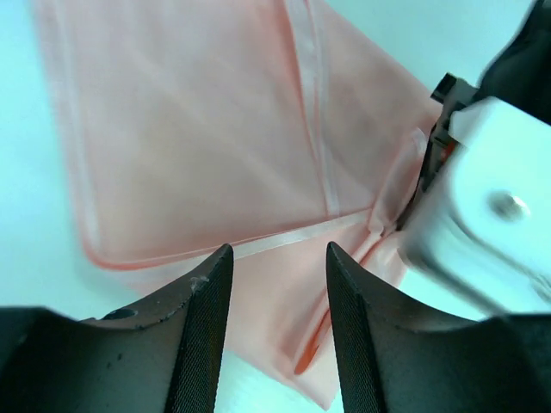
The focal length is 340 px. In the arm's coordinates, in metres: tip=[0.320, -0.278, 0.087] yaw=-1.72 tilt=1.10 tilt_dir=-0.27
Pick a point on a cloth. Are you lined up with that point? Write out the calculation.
Cloth: pixel (242, 122)
Where the gripper would land if it went straight down: (253, 259)
Error right in the image ≈ -0.010 m
Error up in the image ≈ 0.091 m
Image right, in the arm's axes = (cos(yaw), sin(yaw)) = (cos(-1.72), sin(-1.72)) = (-0.149, -0.989)
Image up, in the arm's axes = (-sin(yaw), cos(yaw)) = (0.989, -0.149)
Move = error right * image right + error up * image up = -0.010 * (-0.149, -0.989) + 0.091 * (0.989, -0.149) = (0.091, -0.004) m
New position = tip + move = (0.320, -0.278) + (0.091, -0.004) = (0.411, -0.282) m
Distance to move = sqrt(0.091^2 + (-0.004)^2) = 0.091 m
Lined up (within 0.02 m)? 0.091 >= 0.02, so no
